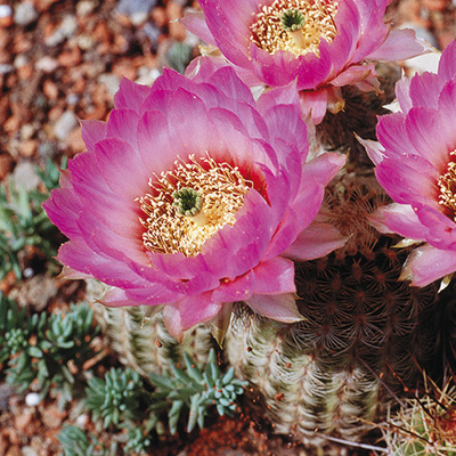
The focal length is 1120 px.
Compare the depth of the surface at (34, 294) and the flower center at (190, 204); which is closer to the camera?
the flower center at (190, 204)

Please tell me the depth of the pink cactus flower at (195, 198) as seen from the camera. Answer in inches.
10.9 in

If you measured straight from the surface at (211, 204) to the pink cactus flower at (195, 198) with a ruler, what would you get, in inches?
0.5 in

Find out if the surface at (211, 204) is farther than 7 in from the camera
yes

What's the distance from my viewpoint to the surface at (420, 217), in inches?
10.0 in

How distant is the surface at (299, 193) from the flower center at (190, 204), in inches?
1.3 in

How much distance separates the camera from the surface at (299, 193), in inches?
10.2 in

